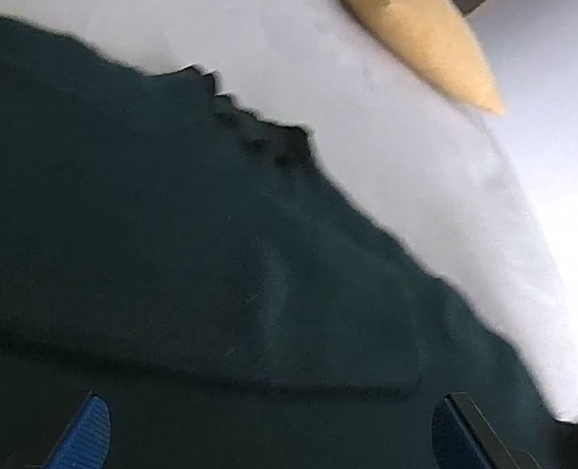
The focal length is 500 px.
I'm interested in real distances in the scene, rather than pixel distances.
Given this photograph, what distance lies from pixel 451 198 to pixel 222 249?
433mm

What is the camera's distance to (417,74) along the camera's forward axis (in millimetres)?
844

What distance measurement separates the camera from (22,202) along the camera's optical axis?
0.15 m

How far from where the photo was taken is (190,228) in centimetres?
21.0

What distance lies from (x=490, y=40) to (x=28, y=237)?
2.37 meters

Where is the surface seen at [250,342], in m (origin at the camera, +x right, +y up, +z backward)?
(-0.016, -0.044, -0.202)

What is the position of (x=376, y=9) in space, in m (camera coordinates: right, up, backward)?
(0.133, 0.339, -0.694)

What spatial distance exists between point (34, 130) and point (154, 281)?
0.245 feet

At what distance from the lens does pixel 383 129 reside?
1.801 ft

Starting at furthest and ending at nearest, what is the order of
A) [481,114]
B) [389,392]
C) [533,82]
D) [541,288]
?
[533,82], [481,114], [541,288], [389,392]

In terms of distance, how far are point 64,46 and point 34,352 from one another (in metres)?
0.16

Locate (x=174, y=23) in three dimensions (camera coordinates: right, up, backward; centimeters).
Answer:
(-8.7, 16.5, -36.0)

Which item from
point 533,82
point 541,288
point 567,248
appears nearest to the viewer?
point 541,288

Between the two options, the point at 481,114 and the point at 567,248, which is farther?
the point at 567,248

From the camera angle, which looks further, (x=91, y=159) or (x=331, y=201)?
(x=331, y=201)

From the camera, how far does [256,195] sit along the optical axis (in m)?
0.26

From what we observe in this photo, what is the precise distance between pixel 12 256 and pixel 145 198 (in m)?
0.07

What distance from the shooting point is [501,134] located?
1898mm

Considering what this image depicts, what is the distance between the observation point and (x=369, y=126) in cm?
51.8

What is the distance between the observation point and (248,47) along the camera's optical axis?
0.42 m

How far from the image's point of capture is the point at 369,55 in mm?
694

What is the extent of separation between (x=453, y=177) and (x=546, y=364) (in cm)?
27.0

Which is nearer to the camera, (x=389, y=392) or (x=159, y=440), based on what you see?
(x=159, y=440)
